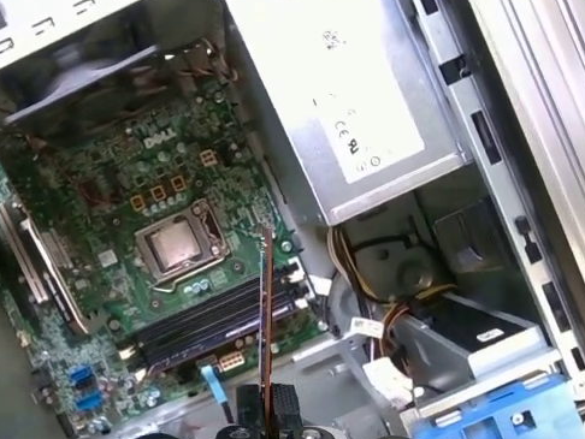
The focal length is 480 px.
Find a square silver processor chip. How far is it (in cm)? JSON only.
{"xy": [182, 243], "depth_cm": 38.6}
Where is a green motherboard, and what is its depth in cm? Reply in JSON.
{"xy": [145, 215], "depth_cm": 38.3}
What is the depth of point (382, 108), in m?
0.239
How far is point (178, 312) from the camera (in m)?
0.389
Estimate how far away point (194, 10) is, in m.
0.266
